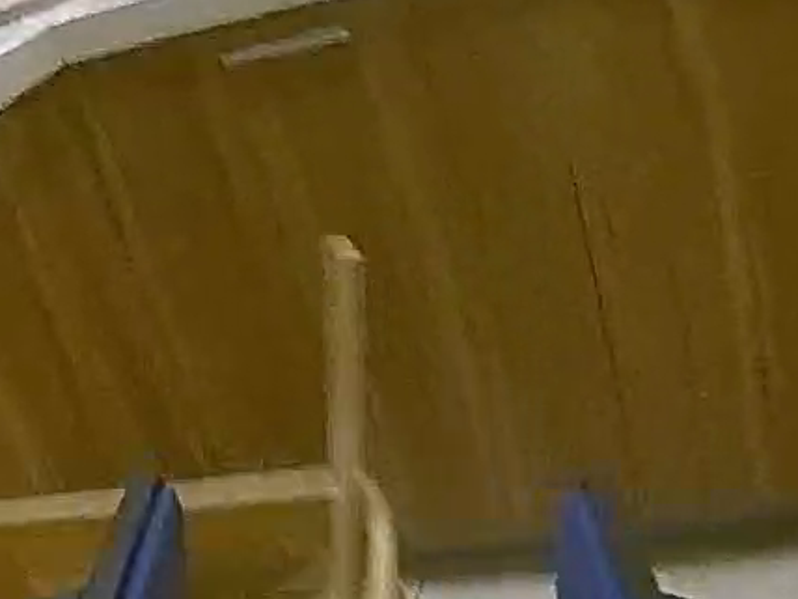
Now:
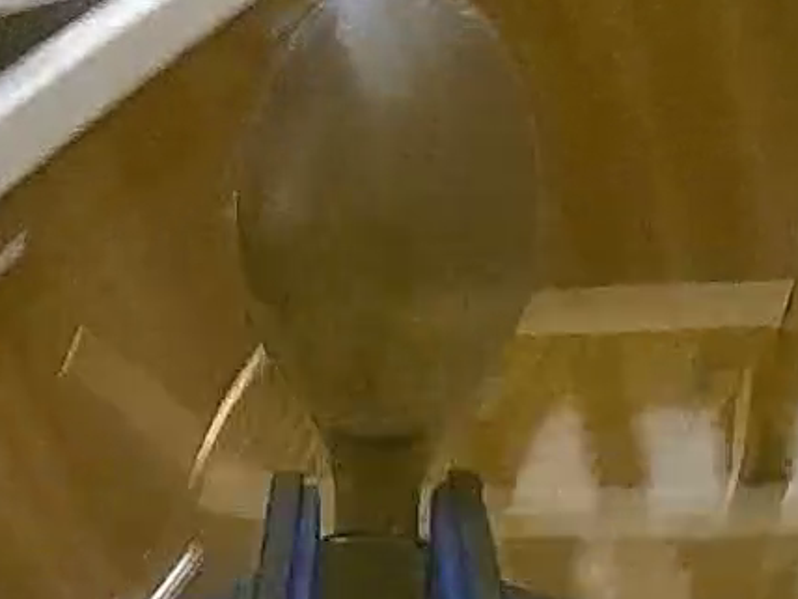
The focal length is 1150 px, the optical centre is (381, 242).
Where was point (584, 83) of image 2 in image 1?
[261, 257]
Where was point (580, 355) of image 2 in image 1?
out of view
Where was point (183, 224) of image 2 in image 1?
out of view
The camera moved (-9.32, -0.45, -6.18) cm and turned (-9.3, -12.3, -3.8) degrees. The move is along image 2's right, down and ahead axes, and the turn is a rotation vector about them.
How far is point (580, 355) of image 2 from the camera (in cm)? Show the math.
Same point in image 1: out of view, so can't triangulate
Depth ≈ 31.9 cm
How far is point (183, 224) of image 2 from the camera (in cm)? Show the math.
Same point in image 1: out of view, so can't triangulate
Depth ≈ 101.7 cm
